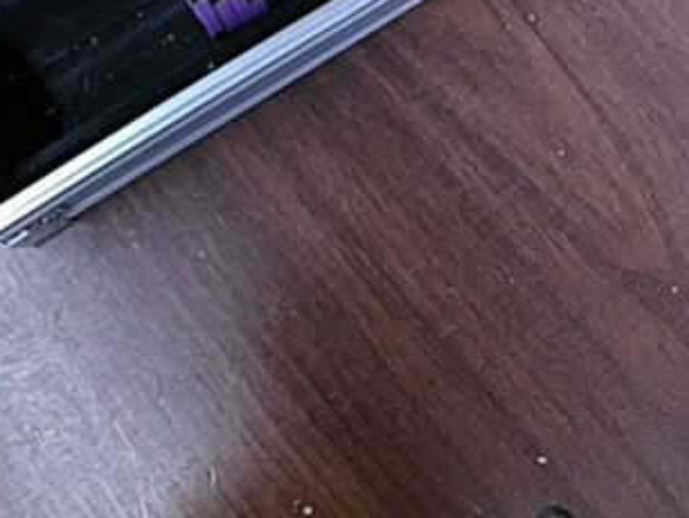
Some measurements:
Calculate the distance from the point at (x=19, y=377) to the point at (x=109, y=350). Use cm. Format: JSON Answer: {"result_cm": 2.6}
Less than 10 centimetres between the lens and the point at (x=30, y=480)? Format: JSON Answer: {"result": false}
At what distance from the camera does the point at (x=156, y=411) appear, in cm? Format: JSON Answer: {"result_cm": 18.7}
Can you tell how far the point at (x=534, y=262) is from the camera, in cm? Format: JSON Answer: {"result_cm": 18.9}
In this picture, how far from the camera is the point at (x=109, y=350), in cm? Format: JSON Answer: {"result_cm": 18.7}
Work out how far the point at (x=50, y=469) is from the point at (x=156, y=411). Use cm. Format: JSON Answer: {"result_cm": 3.4}
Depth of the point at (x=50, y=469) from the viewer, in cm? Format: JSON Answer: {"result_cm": 18.6}
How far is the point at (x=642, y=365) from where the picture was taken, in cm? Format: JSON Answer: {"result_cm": 19.0}
